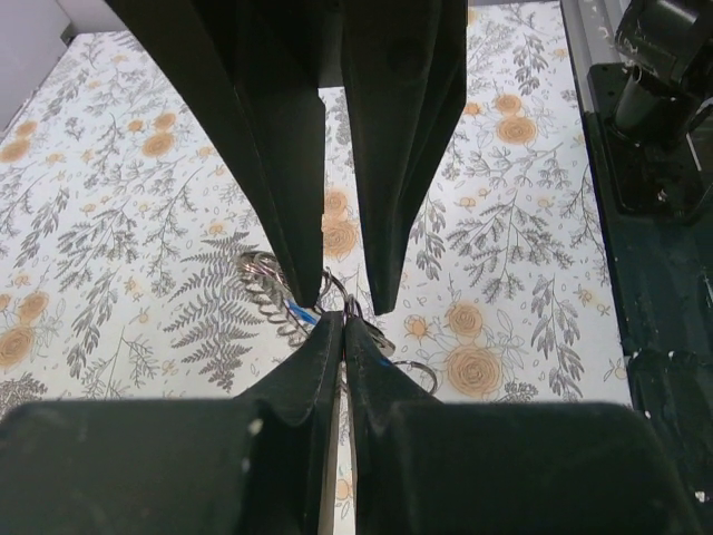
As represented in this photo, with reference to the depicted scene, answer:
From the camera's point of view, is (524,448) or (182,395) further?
(182,395)

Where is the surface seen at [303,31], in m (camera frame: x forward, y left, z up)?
(0.123, 0.013, 0.068)

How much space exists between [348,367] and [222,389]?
283 millimetres

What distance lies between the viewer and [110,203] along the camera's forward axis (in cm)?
47.8

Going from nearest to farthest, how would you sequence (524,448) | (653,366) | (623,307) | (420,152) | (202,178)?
(524,448)
(420,152)
(653,366)
(623,307)
(202,178)

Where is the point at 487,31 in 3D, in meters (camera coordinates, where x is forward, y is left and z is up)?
(0.536, -0.173, 0.297)

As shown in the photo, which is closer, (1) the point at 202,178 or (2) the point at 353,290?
(2) the point at 353,290

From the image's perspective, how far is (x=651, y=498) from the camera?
0.097 feet

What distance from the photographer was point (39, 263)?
1.475 feet

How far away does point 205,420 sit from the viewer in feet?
0.108

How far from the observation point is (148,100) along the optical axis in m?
0.565

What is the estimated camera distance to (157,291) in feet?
1.342

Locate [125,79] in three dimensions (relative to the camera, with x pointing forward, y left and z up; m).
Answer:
(0.598, 0.308, 0.265)

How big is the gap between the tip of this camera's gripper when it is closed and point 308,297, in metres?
0.016

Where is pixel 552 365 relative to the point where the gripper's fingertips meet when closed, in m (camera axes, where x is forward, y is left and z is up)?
(0.174, -0.153, -0.052)

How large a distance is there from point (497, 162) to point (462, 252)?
112mm

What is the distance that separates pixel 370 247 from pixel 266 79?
5.1 cm

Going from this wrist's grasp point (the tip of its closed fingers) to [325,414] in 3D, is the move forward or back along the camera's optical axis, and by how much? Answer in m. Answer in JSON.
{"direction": "back", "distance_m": 0.081}

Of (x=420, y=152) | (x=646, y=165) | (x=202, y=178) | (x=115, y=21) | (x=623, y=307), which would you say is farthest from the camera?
(x=115, y=21)

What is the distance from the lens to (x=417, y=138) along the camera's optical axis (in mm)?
125

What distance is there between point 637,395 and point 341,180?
31.2 centimetres

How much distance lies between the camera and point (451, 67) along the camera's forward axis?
4.75 inches

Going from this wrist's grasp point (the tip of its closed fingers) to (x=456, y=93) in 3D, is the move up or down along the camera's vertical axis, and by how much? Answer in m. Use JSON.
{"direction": "up", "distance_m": 0.074}

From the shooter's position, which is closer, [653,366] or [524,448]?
[524,448]

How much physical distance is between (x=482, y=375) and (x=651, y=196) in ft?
0.731

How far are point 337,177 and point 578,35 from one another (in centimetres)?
34.4

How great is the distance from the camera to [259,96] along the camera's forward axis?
10.5 cm
